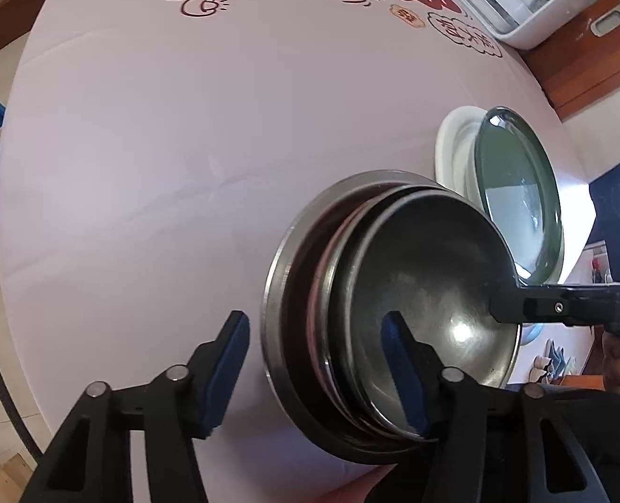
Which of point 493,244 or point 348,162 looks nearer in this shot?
point 493,244

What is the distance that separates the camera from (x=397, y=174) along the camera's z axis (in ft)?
0.48

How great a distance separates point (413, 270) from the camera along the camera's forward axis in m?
0.13

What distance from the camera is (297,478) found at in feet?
0.48

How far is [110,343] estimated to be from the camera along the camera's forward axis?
130 mm

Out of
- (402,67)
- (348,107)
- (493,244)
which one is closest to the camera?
(493,244)

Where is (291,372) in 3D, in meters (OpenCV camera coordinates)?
(-0.007, 0.048, 0.106)

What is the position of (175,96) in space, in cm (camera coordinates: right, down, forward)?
(-9.5, -10.9, 16.7)

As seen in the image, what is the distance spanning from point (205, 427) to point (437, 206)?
4.93 inches

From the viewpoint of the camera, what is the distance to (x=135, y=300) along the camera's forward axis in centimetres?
14.0

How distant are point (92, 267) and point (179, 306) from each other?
6.0cm

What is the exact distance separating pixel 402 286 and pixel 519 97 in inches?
18.60

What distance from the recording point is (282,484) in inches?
5.58

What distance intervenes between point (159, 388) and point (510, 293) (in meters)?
0.16

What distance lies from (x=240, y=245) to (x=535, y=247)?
28.0 centimetres

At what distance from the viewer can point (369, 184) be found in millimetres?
137

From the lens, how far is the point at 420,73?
253 mm

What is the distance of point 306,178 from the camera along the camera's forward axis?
0.19 metres

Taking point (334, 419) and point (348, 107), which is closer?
point (334, 419)

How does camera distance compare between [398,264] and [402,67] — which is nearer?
[398,264]

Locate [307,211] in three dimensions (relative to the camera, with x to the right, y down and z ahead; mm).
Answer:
(-1, -17, 125)

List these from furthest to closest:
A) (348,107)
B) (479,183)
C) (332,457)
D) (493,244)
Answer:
(348,107)
(479,183)
(332,457)
(493,244)
